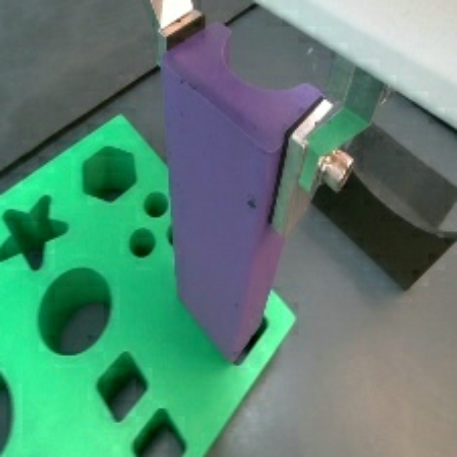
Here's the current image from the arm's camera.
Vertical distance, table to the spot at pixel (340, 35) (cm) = 24
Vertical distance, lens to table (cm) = 27
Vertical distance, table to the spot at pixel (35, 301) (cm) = 5
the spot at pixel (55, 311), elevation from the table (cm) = 3
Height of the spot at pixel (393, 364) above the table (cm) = 0
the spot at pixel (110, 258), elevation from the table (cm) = 5
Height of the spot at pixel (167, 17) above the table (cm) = 20
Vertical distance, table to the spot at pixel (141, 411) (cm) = 5
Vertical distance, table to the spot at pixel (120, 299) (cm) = 5
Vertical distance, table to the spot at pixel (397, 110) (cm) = 0
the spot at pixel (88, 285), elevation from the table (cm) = 3
